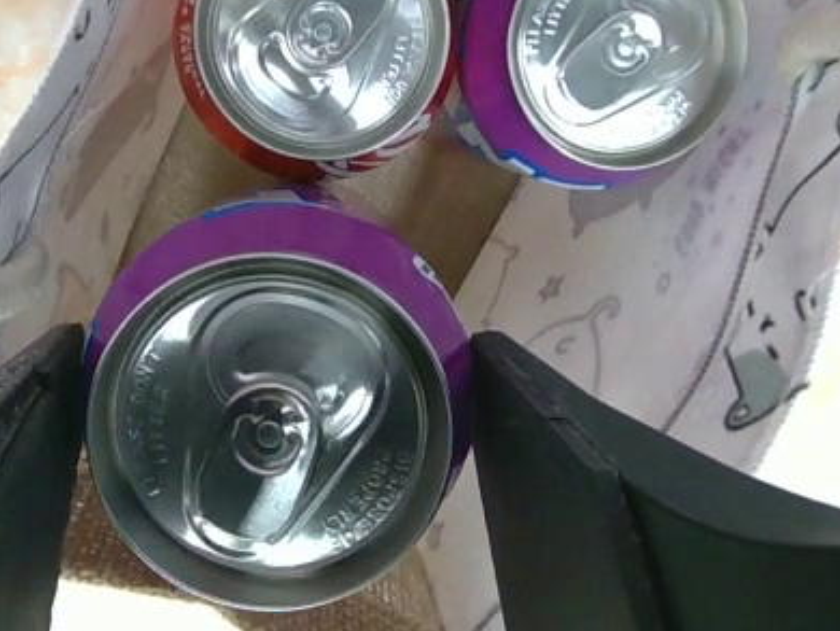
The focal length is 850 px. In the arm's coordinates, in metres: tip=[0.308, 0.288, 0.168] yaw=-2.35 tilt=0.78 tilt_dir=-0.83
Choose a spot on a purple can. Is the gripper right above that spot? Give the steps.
Purple can: at (276, 446)
Where the gripper would land: (286, 339)
Error right in the picture ≈ -0.003 m
Error up in the picture ≈ -0.010 m
Picture right, in the arm's axes = (cos(yaw), sin(yaw)) = (cos(-2.35), sin(-2.35)) = (-0.703, -0.711)
Picture up, in the arm's axes = (-sin(yaw), cos(yaw)) = (0.711, -0.703)
Move = error right · picture right + error up · picture up = -0.003 · (-0.703, -0.711) + (-0.010) · (0.711, -0.703) = (-0.005, 0.009) m
Target = tip + move = (0.308, 0.288) + (-0.005, 0.009) = (0.303, 0.297) m
Length of the move = √((-0.005)² + 0.009²) = 0.010 m
Lined up (within 0.02 m)? 0.010 < 0.02, so yes
